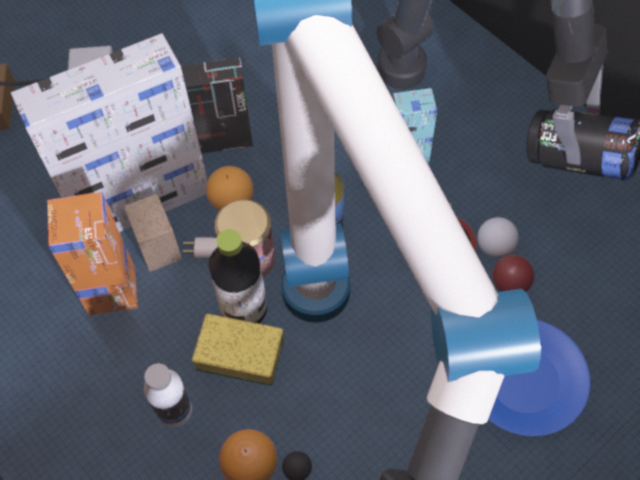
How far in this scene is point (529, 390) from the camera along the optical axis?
4.002ft

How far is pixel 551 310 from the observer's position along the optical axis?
1.278 meters

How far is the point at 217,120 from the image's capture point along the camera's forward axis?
1.346 meters

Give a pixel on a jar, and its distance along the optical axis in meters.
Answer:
(595, 141), 1.183 meters

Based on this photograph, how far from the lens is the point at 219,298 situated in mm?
1209

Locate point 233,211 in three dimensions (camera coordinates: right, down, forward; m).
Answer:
(-0.115, -0.038, 1.236)

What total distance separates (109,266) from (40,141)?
178 millimetres

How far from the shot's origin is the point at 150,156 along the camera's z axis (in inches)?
48.78

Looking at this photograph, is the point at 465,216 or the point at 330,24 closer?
the point at 330,24

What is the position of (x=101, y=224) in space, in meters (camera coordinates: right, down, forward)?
(-0.264, -0.019, 1.120)

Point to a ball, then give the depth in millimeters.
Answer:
(498, 237), 1274 millimeters

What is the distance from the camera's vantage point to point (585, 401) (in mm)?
1193

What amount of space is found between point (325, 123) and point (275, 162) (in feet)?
1.611

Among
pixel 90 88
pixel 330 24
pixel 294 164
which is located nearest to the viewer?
pixel 330 24

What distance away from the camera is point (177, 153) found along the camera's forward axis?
1.262 metres

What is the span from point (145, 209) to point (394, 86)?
450 millimetres

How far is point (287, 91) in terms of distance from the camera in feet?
2.847

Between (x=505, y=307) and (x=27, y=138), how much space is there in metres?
0.912

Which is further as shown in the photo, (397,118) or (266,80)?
(266,80)
